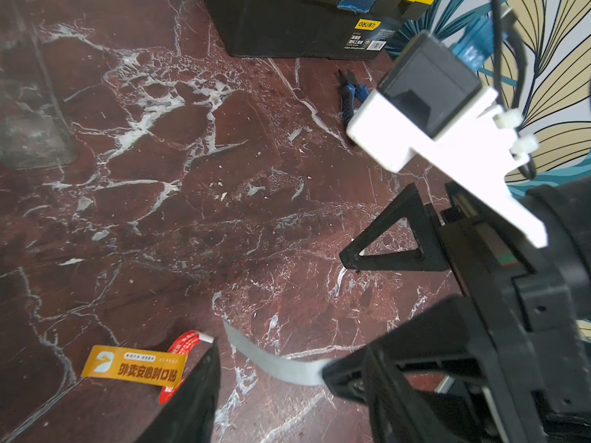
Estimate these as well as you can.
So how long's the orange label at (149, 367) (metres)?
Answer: 0.071 m end to end.
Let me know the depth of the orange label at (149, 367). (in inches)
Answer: Estimated at 8.2 in.
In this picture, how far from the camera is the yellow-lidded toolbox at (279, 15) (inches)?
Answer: That's 13.6 in.
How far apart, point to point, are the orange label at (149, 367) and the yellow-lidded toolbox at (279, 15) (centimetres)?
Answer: Roughly 39.4 cm.
